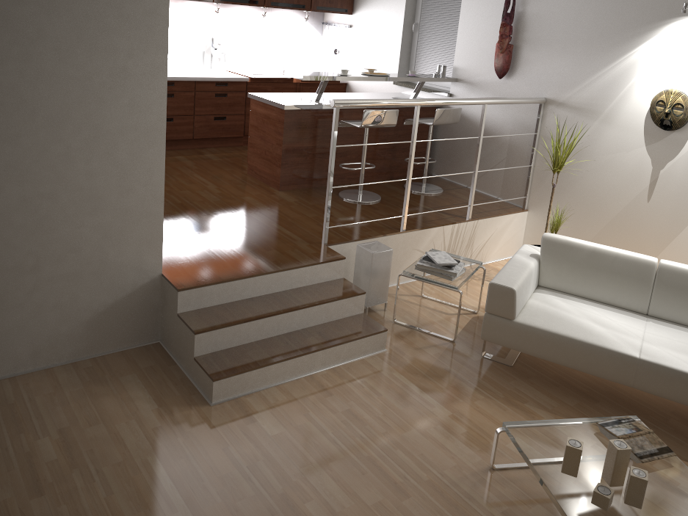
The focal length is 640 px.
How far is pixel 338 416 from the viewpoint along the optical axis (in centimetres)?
359

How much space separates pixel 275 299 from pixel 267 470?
1.19m

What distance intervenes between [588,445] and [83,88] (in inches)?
120

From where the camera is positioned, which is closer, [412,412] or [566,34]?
[412,412]

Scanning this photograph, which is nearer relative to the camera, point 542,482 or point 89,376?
point 542,482

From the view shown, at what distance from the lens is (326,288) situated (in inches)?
170

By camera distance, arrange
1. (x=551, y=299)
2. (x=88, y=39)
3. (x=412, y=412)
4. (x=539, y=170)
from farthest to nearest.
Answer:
(x=539, y=170) → (x=551, y=299) → (x=412, y=412) → (x=88, y=39)

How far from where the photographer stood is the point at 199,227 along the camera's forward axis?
4.74 meters

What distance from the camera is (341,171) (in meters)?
6.13

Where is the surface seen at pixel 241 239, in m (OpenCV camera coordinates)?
(-0.72, -0.13, 4.59)

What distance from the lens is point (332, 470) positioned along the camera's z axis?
3201 mm

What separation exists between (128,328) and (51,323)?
444 mm

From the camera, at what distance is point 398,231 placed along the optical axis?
5.06 m

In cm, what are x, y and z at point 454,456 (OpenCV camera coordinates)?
(55, 97, 338)

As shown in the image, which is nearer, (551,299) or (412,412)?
(412,412)

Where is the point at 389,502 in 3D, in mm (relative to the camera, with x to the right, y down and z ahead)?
(203, 1071, 3049)

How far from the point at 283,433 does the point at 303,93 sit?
12.5ft

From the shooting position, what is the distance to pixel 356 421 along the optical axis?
356cm

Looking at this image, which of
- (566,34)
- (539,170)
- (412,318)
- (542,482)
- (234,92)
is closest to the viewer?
(542,482)

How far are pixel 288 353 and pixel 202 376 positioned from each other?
0.50 meters

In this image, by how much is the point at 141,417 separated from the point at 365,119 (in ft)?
9.82

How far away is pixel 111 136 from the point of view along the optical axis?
346 cm

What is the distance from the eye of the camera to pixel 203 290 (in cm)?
388
